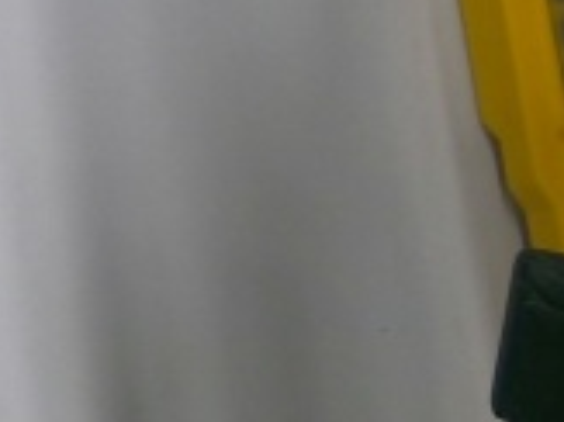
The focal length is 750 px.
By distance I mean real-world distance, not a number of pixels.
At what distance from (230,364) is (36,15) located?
0.130 meters

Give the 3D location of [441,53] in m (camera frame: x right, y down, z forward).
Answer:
(0.053, -0.054, 0.282)

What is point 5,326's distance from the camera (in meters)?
0.220

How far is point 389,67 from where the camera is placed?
0.275 metres

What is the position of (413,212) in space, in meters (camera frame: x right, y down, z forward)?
(0.042, 0.001, 0.270)

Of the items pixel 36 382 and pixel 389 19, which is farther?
pixel 389 19

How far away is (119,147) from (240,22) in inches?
2.37

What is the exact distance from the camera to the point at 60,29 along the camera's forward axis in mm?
239

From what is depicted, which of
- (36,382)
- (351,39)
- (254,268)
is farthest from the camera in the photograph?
(351,39)

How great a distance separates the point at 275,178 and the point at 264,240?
0.021 metres

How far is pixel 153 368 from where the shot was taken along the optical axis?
0.768 feet

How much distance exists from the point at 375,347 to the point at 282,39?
4.23 inches

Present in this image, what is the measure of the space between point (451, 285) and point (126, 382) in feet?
0.374

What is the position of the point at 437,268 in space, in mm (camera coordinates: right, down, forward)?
(50, 19, 270)

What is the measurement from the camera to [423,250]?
26.9 cm

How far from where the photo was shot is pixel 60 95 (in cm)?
23.6

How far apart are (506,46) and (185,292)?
0.131m

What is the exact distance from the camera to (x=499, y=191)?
28.1 centimetres

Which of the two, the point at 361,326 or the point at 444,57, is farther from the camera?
the point at 444,57

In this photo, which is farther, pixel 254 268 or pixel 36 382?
pixel 254 268

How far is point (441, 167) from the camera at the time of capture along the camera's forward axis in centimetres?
27.6

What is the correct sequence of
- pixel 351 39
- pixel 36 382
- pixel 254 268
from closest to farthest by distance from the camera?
pixel 36 382 < pixel 254 268 < pixel 351 39

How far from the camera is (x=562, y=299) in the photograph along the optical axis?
9.1cm
